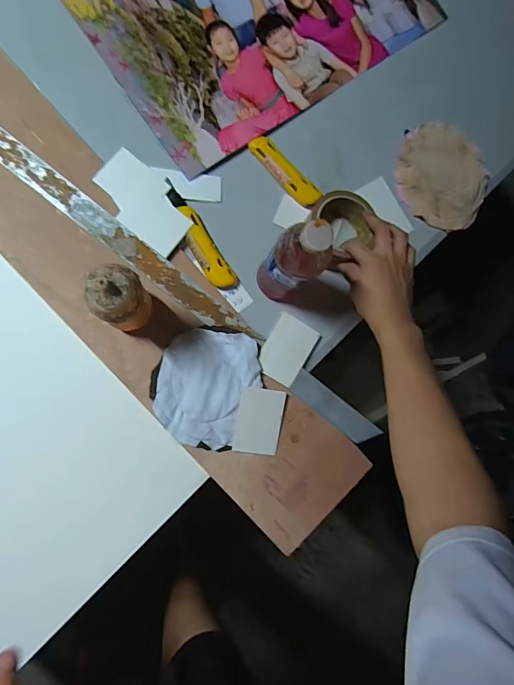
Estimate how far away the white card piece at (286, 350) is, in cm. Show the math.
Opposite edges: (303, 322), (270, 378)
Actual span across the line of sight ≈ 9.2 cm
Apparent span = √((303 − 270)² + (378 − 322)²) = 65 px
Focal length ≈ 410 px
Depth = focal length × actual span / apparent span = 410 × 9.2 / 65 = 58.0 cm
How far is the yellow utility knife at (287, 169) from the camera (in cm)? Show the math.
Opposite edges: (252, 139), (315, 204)
Actual span across the line of sight ≈ 13.2 cm
Apparent span = √((315 − 252)² + (204 − 139)²) = 91 px
Depth = focal length × actual span / apparent span = 410 × 13.2 / 91 = 59.5 cm
